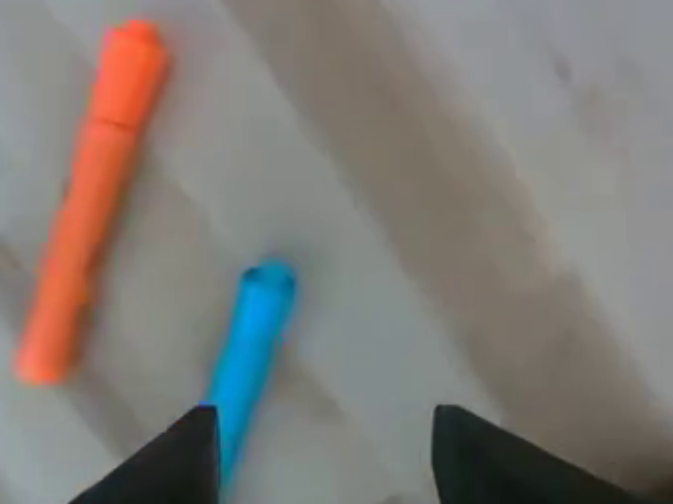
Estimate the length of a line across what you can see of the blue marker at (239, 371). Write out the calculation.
Actual size ≈ 1.6 cm
Endpoints: (217, 365), (265, 379)
Size in the image = √((265 − 217)² + (379 − 365)²) = 50 px
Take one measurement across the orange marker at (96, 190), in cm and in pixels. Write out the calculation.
Actual size ≈ 12.1 cm
Endpoints: (42, 382), (144, 23)
Size in the image = √((144 − 42)² + (382 − 23)²) = 373 px
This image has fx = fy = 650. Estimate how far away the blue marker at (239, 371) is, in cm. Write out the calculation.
Depth = focal length × actual size ÷ size in the image = 650 × 1.6 ÷ 50 = 20.8 cm
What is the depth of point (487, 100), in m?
0.182
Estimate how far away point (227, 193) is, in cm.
20.5
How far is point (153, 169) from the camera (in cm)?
20.6
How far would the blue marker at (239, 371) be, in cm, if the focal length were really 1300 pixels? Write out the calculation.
Depth = focal length × actual size ÷ size in the image = 1300 × 1.6 ÷ 50 = 41.6 cm
